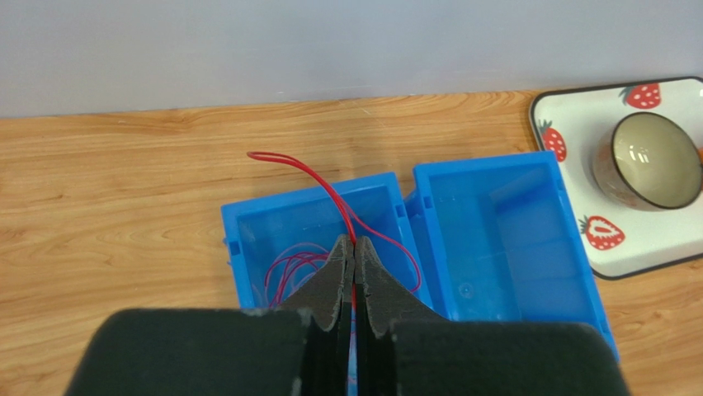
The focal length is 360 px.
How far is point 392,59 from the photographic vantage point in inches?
15.43

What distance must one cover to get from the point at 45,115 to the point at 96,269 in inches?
7.18

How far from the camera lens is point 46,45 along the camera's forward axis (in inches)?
11.61

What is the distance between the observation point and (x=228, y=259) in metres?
0.382

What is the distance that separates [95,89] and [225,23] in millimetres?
168

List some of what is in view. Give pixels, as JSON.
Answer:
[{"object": "red cable", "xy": [330, 191]}]

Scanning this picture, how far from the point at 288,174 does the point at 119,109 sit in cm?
20.1

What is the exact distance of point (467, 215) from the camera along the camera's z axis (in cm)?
44.2

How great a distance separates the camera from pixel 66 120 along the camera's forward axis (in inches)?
15.30

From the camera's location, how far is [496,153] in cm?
47.7

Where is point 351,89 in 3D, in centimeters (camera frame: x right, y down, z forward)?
(-0.8, -13.8, 44.0)

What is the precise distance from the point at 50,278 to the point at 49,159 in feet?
0.414

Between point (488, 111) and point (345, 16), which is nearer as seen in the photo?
point (345, 16)

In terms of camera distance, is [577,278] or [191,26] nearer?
[191,26]

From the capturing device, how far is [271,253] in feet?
1.268

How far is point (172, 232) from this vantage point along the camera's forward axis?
0.379 metres

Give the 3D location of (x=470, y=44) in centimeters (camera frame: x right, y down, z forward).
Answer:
(12.4, -17.2, 38.8)

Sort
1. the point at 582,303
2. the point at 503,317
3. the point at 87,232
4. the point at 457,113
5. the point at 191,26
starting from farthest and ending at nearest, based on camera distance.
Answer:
the point at 457,113
the point at 503,317
the point at 87,232
the point at 582,303
the point at 191,26
